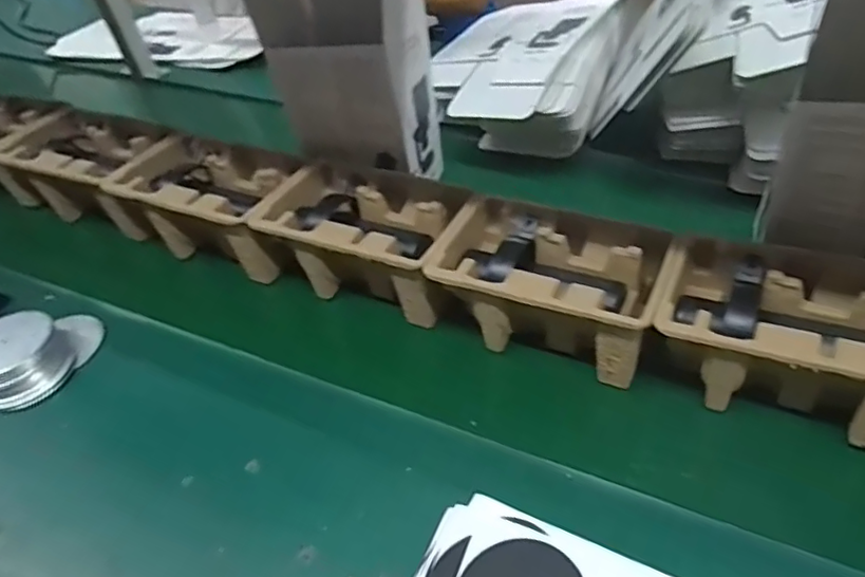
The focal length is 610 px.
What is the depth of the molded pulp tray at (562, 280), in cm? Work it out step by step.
Edges: (427, 256), (651, 321)
Physical size: about 24.8 cm
Size in the image = sqrt((651 - 427)^2 + (321 - 256)^2) = 233 px
Depth = focal length * physical size / size in the image = 610 * 24.8 / 233 = 64.9 cm
